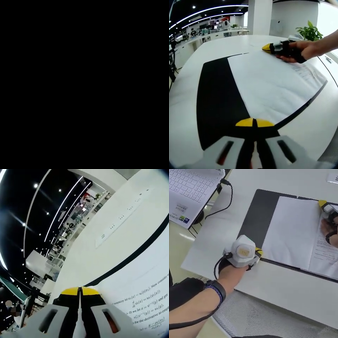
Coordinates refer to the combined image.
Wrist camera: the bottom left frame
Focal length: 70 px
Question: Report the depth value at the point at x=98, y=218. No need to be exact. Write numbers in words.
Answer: Forty-one centimetres

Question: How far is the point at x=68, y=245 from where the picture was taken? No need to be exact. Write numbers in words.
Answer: Two hundred forty-eight centimetres

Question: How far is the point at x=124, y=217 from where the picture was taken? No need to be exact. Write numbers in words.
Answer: Fifteen centimetres

